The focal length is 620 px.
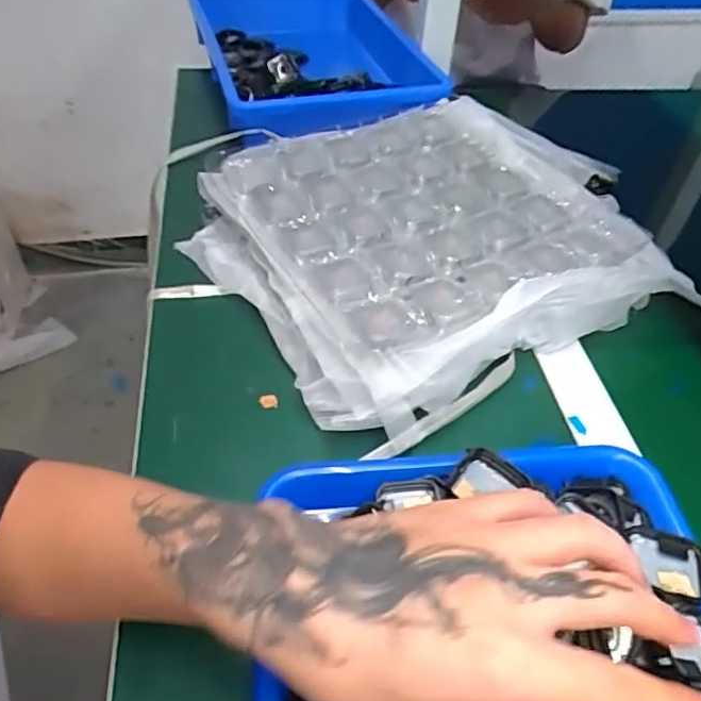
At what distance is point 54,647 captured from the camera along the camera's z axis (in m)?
0.969

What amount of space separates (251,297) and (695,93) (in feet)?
2.531

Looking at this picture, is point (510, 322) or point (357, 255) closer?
point (510, 322)

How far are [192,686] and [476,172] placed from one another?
1.552ft

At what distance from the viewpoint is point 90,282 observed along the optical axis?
1.637 meters

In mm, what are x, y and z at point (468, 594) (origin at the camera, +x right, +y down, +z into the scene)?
(40, 82, 208)

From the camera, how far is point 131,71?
1290 mm

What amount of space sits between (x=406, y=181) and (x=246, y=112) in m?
0.223

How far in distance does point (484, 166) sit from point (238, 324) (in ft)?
0.926

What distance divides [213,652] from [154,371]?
0.717ft

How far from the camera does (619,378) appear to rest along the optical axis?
54.5 cm

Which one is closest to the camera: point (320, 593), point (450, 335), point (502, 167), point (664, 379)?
point (320, 593)

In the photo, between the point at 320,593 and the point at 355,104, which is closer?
the point at 320,593

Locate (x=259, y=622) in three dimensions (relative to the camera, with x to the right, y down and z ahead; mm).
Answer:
(-32, 95, 215)

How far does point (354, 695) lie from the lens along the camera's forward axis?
0.673 feet

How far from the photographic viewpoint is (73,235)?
61.80 inches

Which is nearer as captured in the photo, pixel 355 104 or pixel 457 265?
pixel 457 265

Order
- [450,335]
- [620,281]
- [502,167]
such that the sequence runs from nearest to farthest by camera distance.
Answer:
[450,335] → [620,281] → [502,167]

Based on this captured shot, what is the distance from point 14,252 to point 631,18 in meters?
1.549

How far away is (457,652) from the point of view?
0.645ft

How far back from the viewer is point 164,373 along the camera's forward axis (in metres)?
0.474

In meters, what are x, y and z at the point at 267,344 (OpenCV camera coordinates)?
(-0.063, -0.005, 0.472)

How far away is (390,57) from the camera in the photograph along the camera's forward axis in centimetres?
83.8
